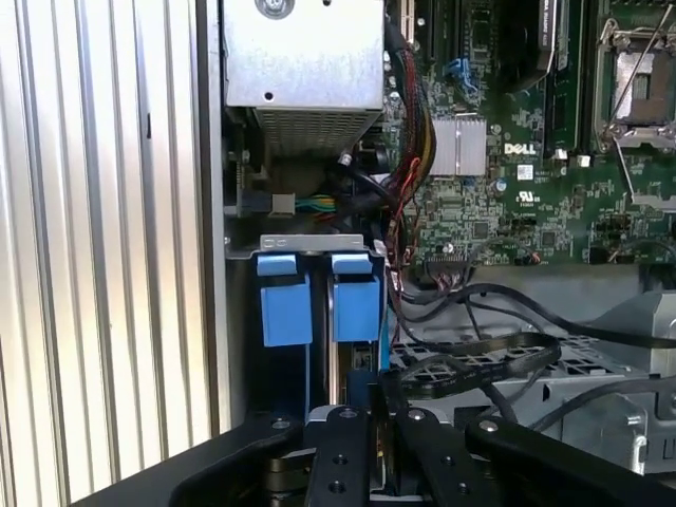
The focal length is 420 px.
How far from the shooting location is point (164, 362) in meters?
0.327

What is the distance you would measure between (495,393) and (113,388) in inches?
10.99

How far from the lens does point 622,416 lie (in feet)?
0.696

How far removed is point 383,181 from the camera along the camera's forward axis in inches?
10.47

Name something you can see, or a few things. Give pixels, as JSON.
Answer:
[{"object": "flat black disk wire", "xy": [465, 364]}]

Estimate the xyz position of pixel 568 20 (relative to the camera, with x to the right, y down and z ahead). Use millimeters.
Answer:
(170, -175, 304)

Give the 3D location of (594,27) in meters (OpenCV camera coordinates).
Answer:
(0.197, -0.177, 0.317)

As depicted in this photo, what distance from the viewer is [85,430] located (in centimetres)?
32.2

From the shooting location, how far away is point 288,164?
11.89 inches

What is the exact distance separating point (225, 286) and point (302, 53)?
9.6 centimetres

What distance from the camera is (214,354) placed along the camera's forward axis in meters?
0.170

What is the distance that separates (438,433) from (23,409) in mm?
349

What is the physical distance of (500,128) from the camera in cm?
32.1

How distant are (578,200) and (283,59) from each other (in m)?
0.280

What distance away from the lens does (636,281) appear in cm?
36.4

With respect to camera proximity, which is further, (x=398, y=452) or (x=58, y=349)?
(x=58, y=349)

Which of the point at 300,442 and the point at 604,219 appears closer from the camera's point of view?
the point at 300,442

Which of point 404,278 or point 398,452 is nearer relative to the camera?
point 398,452
